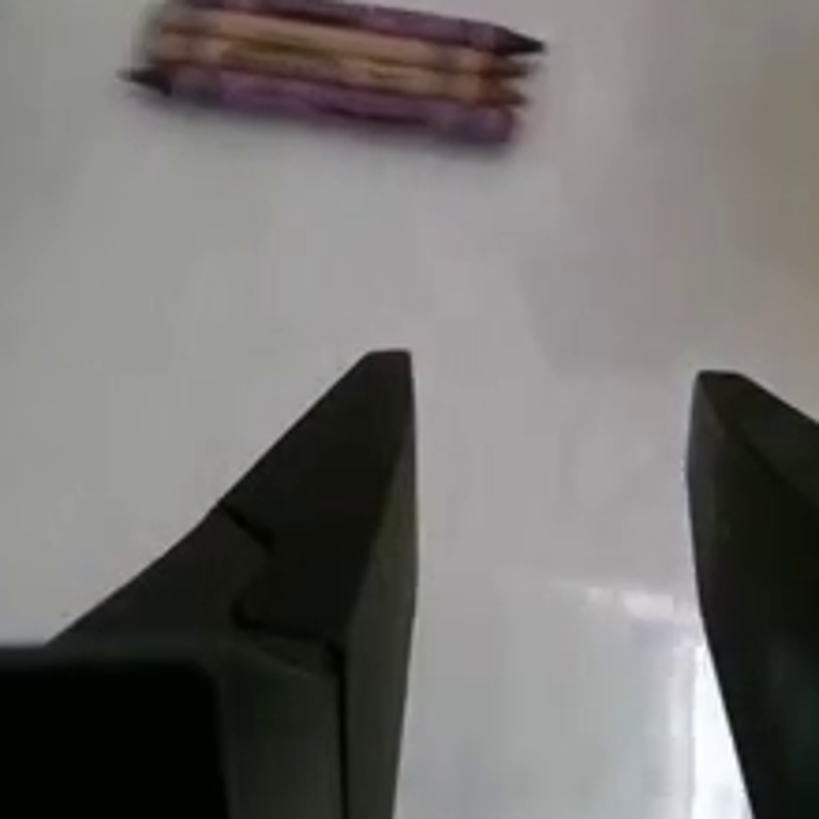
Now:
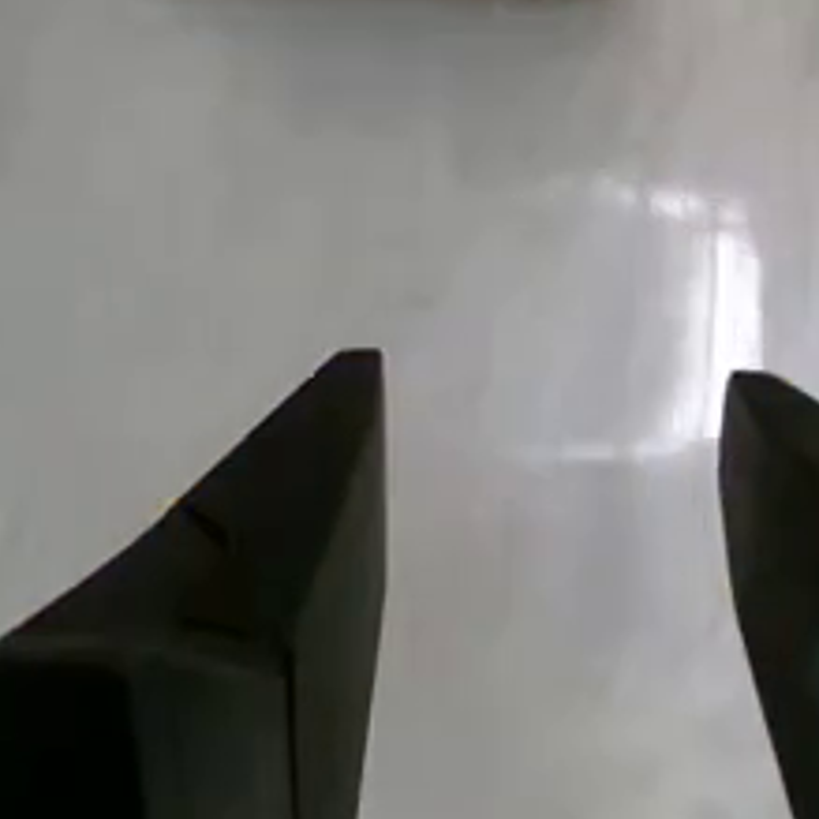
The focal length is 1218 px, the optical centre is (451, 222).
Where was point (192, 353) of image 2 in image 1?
[187, 344]
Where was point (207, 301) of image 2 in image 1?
[203, 308]
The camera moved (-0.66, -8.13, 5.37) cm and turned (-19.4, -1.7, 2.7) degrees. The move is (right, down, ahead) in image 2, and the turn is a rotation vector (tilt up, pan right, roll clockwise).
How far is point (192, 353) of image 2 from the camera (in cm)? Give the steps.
Same point in image 1: (187, 344)
Lens distortion: small
Corrected for the turn = (187, 344) rotated by (19.4, 1.7, -2.7) degrees = (216, -62)
Parallax in y = -62 - 353 = -415 px
Pixels from centre = -62 - 222 = -284 px
Depth = (focal length * move down - pixels from centre * move ahead) / parallax = (1218 * (-8.13) - (-284) * 5.37) / (-415) = (-9902.34 - (-1525.08)) / (-415) = -8377.26 / (-415) = 20.2 cm
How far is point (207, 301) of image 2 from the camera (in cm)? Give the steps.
Same point in image 1: (203, 308)
Lens distortion: small
Corrected for the turn = (203, 308) rotated by (19.4, 1.7, -2.7) degrees = (228, -100)
Parallax in y = -100 - 301 = -401 px
Pixels from centre = -100 - 222 = -322 px
Depth = (focal length * move down - pixels from centre * move ahead) / parallax = (1218 * (-8.13) - (-322) * 5.37) / (-401) = (-9902.34 - (-1729.14)) / (-401) = -8173.2 / (-401) = 20.4 cm
